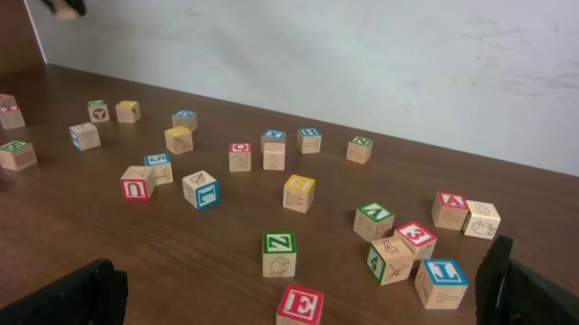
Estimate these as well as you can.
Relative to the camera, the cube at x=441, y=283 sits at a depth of 28.3 cm.
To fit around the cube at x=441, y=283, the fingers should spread 4.2 cm.
